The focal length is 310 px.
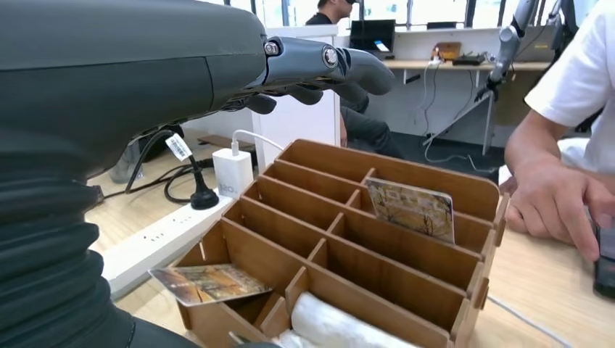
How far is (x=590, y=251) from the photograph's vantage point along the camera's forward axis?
314 millimetres

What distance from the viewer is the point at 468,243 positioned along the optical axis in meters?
0.21

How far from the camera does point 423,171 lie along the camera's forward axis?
0.24 metres

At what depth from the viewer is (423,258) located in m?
0.21

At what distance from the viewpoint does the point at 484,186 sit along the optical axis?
0.21 m

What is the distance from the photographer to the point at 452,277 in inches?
7.75

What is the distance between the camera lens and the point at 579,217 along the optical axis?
0.32 meters

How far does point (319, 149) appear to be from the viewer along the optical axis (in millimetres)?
296
